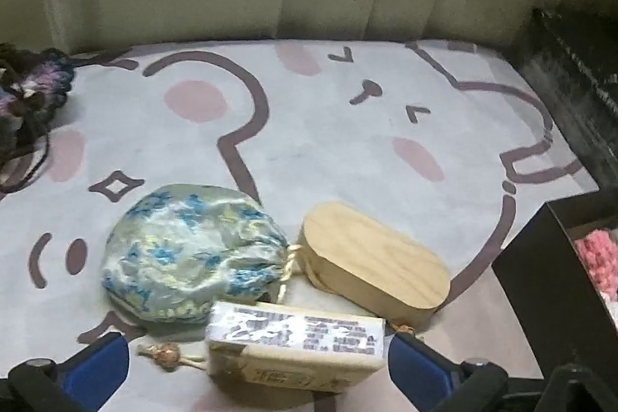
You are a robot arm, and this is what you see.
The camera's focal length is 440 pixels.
### What distance separates the black open box seen at (611, 278) from the camera in centimeters? A rough figure will do.
21 centimetres, roughly.

### What distance separates the small labelled wooden block seen at (296, 345) from the camera in centimeters? A rough figure will do.
17 centimetres, roughly.

### What distance separates the oval wooden box seen at (374, 264) from the camera in centimeters? A rough figure will do.
23 centimetres, roughly.

### What distance separates the blue floral drawstring pouch seen at (194, 252) from the camera in centimeters? A rough figure will do.
22 centimetres, roughly.

